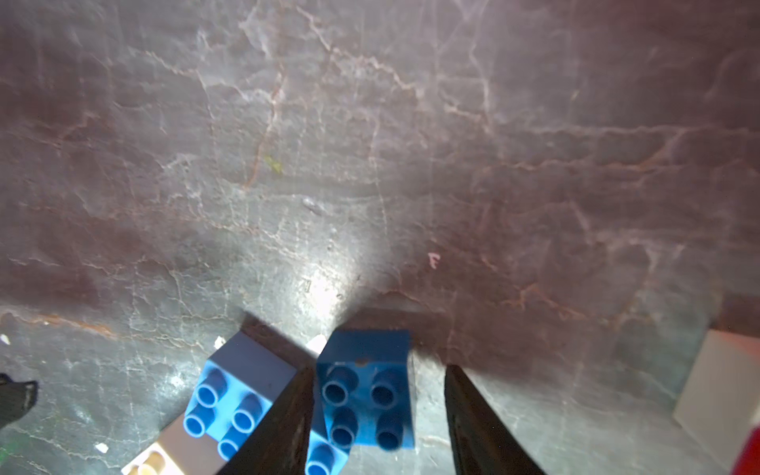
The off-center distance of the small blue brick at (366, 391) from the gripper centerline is 0.4 cm left.
